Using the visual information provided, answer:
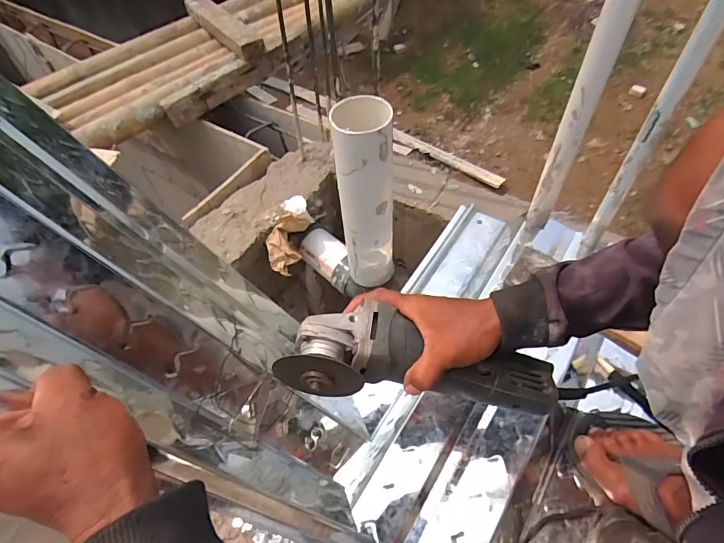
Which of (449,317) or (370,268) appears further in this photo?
(370,268)

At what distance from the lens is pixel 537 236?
2.271ft

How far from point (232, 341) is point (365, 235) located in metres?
0.295

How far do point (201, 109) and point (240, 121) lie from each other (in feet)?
0.303

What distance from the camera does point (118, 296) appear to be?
31.4 centimetres

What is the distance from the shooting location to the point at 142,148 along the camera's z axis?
1408 mm

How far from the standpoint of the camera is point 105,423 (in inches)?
8.75

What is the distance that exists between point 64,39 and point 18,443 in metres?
1.618

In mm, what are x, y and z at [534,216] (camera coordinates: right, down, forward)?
(268, -85, 669)

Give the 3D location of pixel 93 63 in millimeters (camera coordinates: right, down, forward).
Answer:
(-632, -491, 1003)

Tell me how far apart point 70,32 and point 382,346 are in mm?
1557

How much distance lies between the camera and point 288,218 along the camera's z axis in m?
0.775

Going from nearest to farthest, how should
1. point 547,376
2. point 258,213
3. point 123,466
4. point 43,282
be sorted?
point 123,466
point 43,282
point 547,376
point 258,213

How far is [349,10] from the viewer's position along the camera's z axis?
1.120 metres

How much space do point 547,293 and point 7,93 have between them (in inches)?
18.35

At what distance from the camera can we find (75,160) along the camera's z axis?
35.8 cm

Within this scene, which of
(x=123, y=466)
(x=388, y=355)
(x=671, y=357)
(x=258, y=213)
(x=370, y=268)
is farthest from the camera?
(x=258, y=213)

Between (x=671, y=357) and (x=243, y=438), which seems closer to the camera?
(x=671, y=357)

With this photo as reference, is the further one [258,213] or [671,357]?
[258,213]

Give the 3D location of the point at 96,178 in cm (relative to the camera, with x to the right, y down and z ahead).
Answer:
(-22.9, -8.0, 36.7)

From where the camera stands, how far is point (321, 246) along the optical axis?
2.726 feet

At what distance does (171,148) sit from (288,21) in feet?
1.542

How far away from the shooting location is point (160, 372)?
337 millimetres
